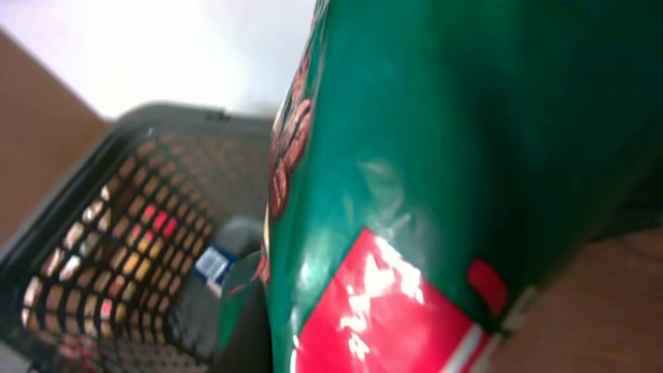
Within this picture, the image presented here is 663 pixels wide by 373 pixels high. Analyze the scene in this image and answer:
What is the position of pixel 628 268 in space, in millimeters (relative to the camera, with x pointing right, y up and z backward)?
(393, -110, -437)

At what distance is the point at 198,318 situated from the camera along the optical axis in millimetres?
524

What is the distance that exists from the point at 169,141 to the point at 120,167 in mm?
70

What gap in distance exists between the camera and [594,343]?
0.404 metres

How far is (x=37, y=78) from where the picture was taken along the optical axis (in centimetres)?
84.5

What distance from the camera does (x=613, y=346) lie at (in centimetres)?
39.7

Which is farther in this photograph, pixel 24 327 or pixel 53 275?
pixel 53 275

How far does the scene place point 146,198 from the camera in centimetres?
47.9

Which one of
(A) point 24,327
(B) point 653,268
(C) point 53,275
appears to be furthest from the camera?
(B) point 653,268

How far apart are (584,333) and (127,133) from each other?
2.071 ft

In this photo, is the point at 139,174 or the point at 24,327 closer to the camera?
the point at 24,327

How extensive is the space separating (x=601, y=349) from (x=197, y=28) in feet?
2.392

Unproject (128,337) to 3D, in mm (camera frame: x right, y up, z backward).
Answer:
(-268, -205, -447)

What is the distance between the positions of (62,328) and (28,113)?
73.6 centimetres

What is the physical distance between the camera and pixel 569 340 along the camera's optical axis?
1.352ft

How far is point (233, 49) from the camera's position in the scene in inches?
22.14

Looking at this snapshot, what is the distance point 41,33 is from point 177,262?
0.655 meters

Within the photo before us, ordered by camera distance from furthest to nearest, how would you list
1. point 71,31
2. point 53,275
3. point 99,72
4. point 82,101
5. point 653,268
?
point 82,101, point 99,72, point 71,31, point 653,268, point 53,275

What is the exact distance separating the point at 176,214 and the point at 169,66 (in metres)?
0.340

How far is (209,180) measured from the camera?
52.6 cm

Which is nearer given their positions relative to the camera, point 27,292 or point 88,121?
point 27,292

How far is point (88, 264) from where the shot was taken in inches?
16.54

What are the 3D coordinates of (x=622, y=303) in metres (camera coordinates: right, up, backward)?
(0.369, -0.148, -0.418)
